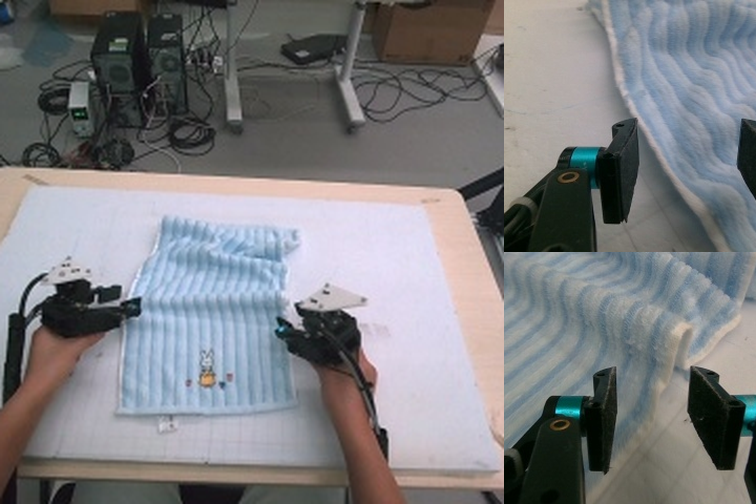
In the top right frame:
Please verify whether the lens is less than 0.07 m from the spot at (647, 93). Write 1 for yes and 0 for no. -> 0
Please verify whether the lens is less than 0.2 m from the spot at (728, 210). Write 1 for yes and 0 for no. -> 1
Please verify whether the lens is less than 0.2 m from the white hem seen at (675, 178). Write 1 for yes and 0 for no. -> 1
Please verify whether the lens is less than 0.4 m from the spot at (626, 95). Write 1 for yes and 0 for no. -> 1
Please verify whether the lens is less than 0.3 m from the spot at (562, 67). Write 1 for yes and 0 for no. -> 1
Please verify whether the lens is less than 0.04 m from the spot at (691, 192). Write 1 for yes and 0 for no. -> 0
